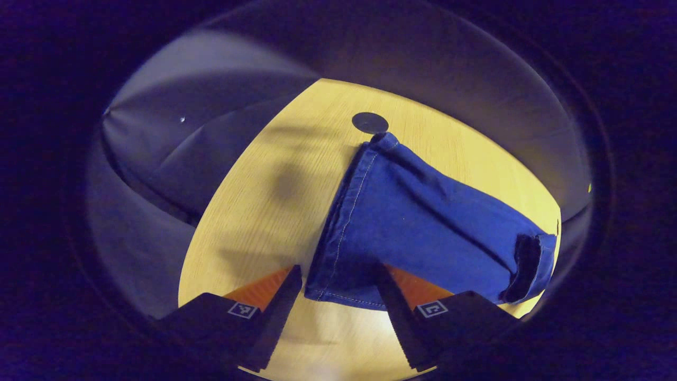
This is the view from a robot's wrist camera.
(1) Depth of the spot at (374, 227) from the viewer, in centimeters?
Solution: Approximately 14.9 centimeters
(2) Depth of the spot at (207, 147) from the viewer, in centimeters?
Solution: Approximately 25.2 centimeters
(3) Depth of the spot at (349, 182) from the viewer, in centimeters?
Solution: Approximately 16.6 centimeters
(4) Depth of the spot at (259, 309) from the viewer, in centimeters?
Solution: Approximately 6.4 centimeters
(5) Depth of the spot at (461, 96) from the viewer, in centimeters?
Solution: Approximately 17.8 centimeters
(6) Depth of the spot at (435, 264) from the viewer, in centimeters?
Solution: Approximately 13.2 centimeters
